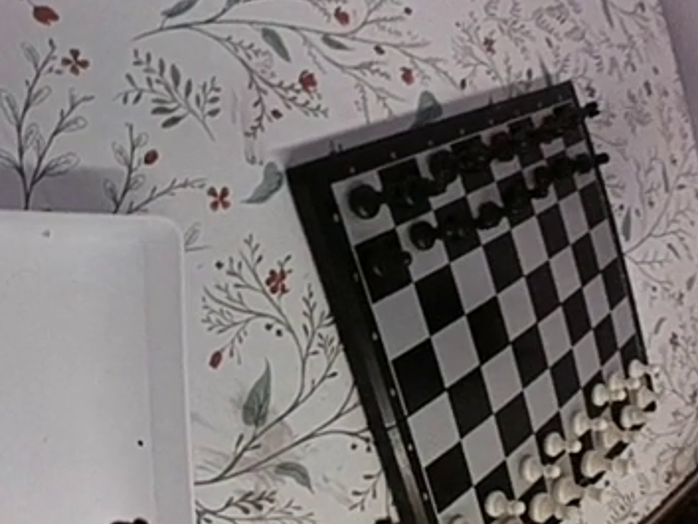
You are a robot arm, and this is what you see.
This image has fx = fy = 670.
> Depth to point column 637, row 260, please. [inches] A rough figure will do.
22 in
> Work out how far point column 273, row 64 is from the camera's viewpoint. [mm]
341 mm
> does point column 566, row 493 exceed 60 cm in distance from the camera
no
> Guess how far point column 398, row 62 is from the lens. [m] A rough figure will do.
0.40 m
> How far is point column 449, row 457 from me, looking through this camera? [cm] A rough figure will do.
37 cm
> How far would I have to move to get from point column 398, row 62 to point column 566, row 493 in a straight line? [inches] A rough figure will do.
12 in
